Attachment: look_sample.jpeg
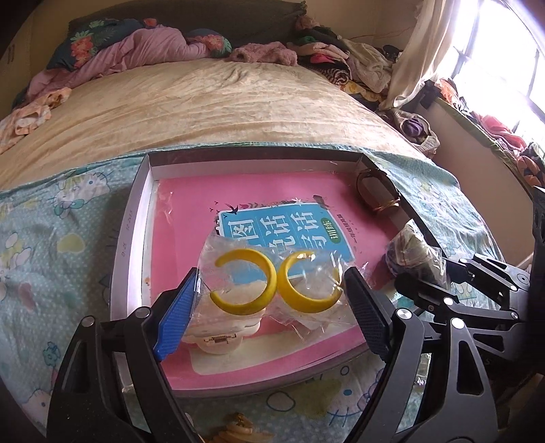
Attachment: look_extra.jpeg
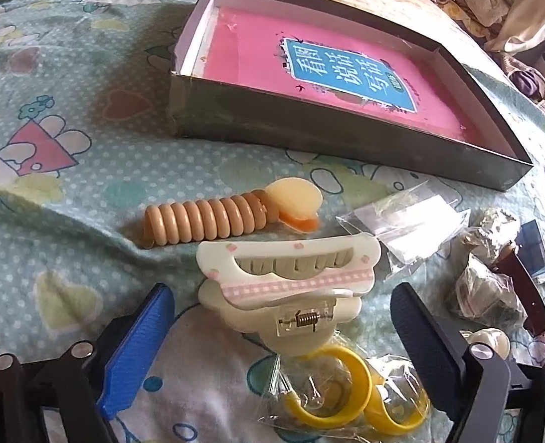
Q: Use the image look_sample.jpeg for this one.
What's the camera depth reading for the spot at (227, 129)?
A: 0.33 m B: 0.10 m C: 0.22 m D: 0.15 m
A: A
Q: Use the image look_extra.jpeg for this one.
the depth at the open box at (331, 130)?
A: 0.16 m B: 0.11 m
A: A
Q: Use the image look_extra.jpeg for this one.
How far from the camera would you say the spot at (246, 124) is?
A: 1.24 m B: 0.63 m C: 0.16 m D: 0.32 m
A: C
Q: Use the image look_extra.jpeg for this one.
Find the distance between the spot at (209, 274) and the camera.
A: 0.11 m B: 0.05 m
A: A
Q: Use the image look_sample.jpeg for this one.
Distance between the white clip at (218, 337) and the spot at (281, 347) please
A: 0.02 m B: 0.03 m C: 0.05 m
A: C
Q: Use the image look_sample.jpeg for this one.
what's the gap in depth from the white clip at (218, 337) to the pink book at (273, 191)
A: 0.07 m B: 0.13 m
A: B
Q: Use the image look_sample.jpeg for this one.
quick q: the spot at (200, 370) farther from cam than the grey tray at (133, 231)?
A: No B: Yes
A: A
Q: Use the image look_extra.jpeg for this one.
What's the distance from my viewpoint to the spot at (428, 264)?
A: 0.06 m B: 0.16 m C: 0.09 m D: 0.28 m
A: B
